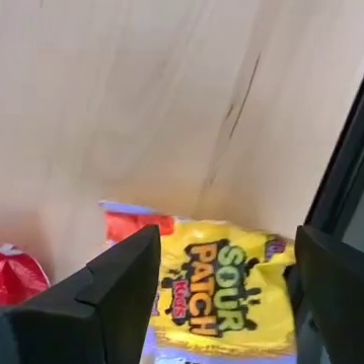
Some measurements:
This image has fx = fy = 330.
What move in the plane at right angles to the fingers makes the tool tip face the black frame rail seen at (352, 183) head-on? In metres, please. A rough figure will do.
0.06 to the right and 0.00 up
Where's the yellow packet seen at (220, 289) relative to you, gripper frame, all three ways? In metres, please. A rough figure will do.
0.00 to the left, 0.03 down and 0.02 forward
Along the approach vector, what's the offset from the TCP to the black frame rail seen at (352, 183)? In metres, please. A rough figure will do.
0.05
